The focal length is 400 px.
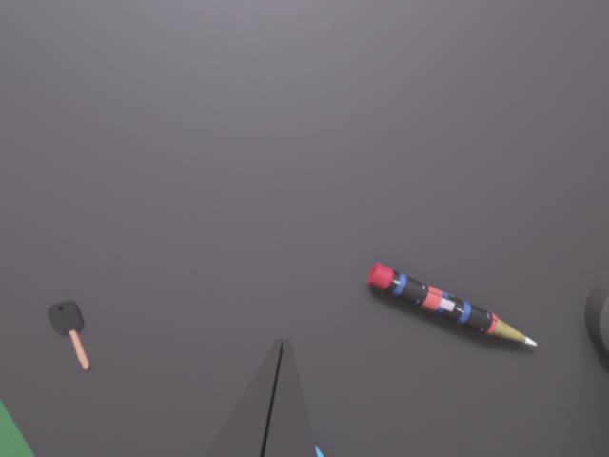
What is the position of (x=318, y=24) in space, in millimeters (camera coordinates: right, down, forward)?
(10, -141, 279)

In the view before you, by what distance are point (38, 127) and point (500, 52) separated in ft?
1.09

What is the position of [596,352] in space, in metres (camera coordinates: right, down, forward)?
(0.230, 0.098, 0.318)

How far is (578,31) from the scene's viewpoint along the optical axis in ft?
0.91

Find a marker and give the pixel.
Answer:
[442,304]

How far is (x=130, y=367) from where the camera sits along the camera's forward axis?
326mm

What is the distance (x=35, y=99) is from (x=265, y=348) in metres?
0.25

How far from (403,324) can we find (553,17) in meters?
0.24

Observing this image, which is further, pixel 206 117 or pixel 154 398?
pixel 154 398

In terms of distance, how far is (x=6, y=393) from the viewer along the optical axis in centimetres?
33.1

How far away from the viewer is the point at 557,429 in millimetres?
330

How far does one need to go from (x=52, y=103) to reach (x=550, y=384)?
1.429 feet

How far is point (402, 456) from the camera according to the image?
13.24 inches

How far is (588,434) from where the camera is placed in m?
0.33

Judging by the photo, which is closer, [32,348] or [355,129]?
[355,129]

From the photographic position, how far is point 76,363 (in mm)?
326

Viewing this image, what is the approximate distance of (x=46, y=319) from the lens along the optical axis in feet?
1.05

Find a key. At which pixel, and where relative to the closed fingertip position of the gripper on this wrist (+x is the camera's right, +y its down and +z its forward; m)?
[68,325], offset (-0.176, 0.025, 0.157)
